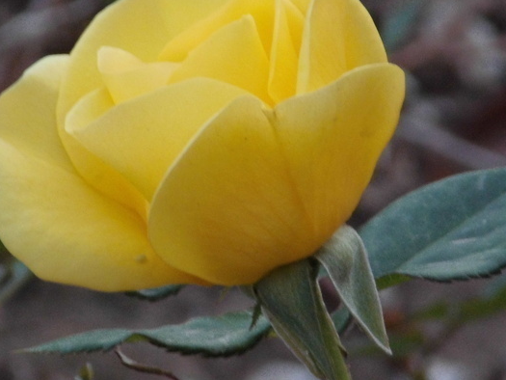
- How far does the yellow petal located at 58,197 lie from the point of view of this shot in mm? Roughly is fine. Digits only.
= 279
- Could you tell me how far apart the yellow rose located at 195,131 and the green leaf located at 170,336 really are in mm? Roughly is fine. Digits only.
= 39
